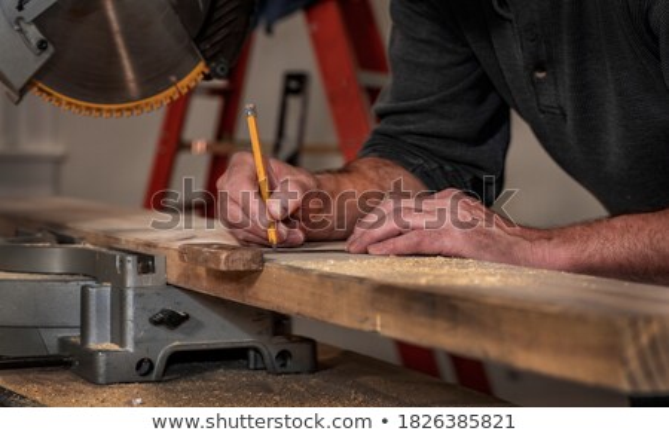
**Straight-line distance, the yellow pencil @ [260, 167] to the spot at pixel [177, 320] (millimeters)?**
203 millimeters

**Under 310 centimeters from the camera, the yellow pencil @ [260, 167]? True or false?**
true

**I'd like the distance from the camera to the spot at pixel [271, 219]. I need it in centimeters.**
192.7 centimeters

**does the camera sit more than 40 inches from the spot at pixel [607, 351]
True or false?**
true

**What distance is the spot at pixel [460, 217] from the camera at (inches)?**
72.8 inches

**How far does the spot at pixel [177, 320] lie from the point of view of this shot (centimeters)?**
185.9 centimeters

